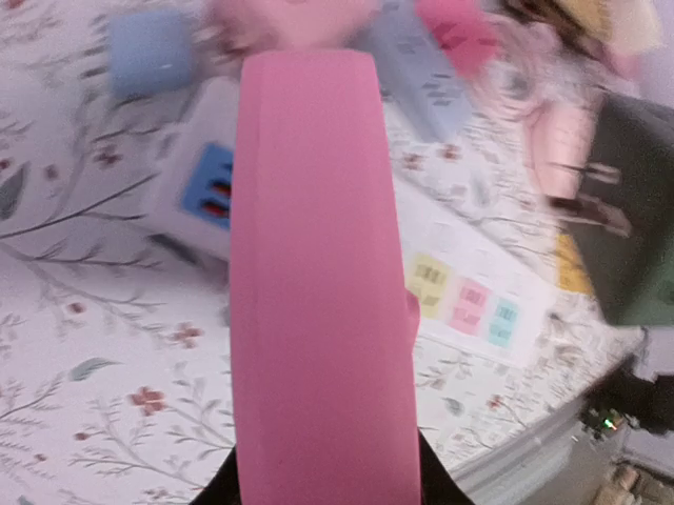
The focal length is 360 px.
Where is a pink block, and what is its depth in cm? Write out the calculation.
Pixel: (316, 295)
Edge pixels: (231, 281), (402, 277)
Size in pixels = √((402 − 231)² + (281 − 277)²) = 171 px
Physical size ≈ 2.9 cm
Depth = focal length × physical size / size in pixels = 360 × 2.9 / 171 = 6.1 cm
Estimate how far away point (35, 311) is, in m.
0.142
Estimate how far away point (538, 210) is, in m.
0.303
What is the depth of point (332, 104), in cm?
6.8
